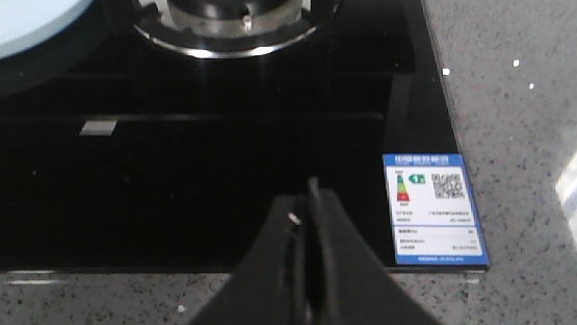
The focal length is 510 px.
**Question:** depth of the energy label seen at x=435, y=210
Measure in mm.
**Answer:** I'd estimate 278 mm.

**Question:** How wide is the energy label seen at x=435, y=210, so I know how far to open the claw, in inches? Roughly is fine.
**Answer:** 2 in, roughly.

